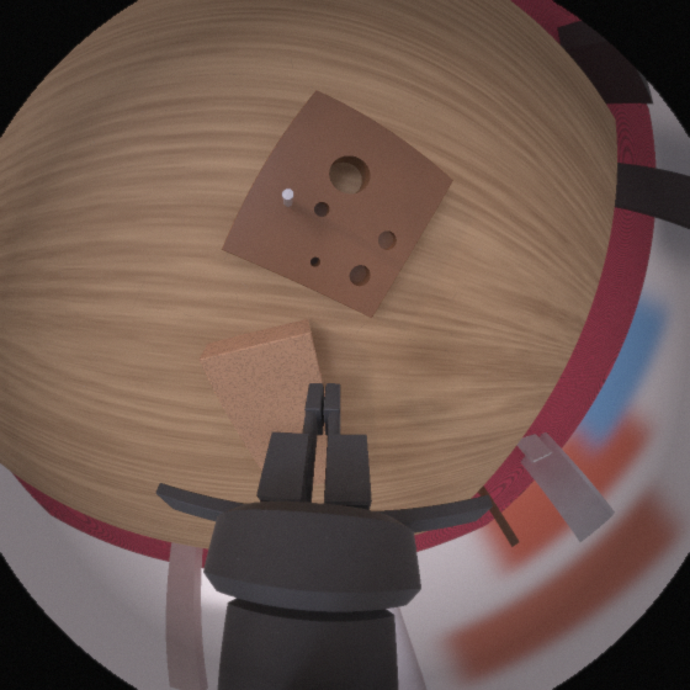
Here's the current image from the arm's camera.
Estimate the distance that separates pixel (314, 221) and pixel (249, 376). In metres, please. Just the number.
0.096
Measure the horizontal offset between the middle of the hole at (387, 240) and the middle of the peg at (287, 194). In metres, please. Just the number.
0.057
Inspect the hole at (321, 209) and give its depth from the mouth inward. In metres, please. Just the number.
0.009
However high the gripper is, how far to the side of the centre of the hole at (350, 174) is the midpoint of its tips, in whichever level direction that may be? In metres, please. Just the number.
0.118
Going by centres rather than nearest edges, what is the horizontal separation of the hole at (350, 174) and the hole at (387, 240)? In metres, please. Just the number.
0.042
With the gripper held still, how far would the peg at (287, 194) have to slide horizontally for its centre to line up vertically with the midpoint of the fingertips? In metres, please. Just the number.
0.102
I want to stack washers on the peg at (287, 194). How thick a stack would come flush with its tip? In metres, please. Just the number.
0.037
